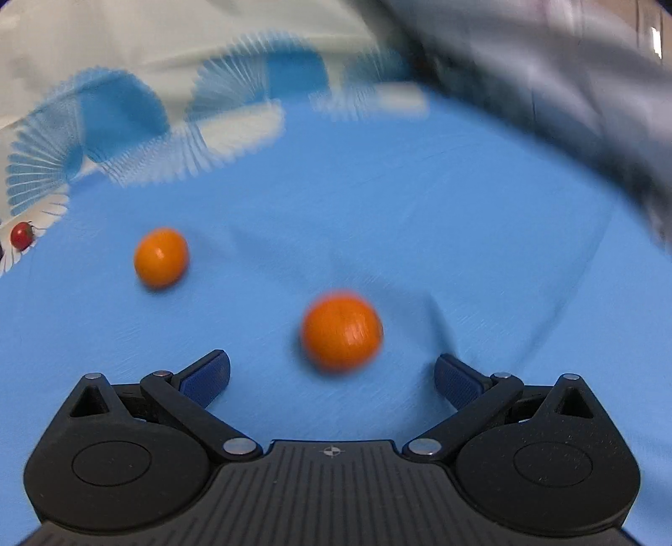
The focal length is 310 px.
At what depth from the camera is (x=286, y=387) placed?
0.442 ft

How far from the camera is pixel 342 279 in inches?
7.19

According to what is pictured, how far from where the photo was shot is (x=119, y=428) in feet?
0.176

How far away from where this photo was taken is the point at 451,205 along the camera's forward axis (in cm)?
24.7

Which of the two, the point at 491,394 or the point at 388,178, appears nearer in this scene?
the point at 491,394

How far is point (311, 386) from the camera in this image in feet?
0.444

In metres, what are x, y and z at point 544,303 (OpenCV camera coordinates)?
(0.134, 0.014, 0.167)

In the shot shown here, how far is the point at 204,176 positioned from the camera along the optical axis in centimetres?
28.8

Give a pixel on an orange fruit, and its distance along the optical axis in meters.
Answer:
(342, 331), 0.132 meters

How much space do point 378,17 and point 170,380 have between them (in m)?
0.689

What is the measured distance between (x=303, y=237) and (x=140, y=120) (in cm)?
33.8

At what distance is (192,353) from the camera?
146 millimetres

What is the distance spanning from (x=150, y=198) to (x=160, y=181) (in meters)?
0.034

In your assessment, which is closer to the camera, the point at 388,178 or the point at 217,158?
the point at 388,178

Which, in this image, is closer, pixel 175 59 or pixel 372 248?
pixel 372 248

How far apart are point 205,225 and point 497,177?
0.962ft

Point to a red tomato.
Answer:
(21, 235)

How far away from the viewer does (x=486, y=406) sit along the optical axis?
0.071 m

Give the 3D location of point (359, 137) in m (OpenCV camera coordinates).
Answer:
(0.032, -0.178, 0.357)
